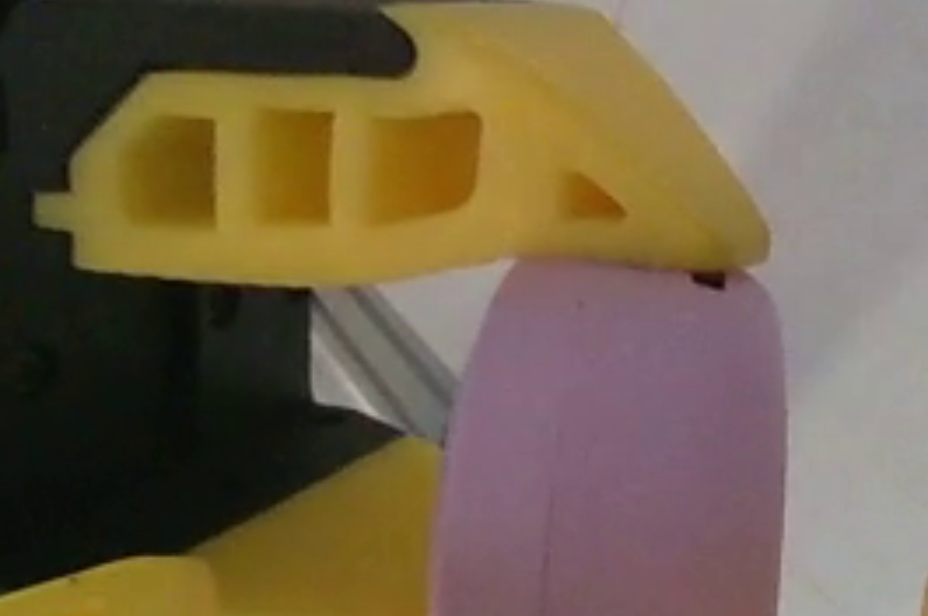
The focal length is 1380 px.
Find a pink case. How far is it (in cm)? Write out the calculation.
Location: (607, 547)
Endpoints: (440, 513), (779, 538)
Size in pixels = √((779 − 440)² + (538 − 513)²) = 340 px
Actual size ≈ 2.6 cm
Distance = focal length × actual size / size in pixels = 1380 × 2.6 / 340 = 10.6 cm
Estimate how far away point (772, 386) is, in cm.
11.0
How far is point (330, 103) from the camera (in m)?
0.12
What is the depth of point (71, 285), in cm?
15.7
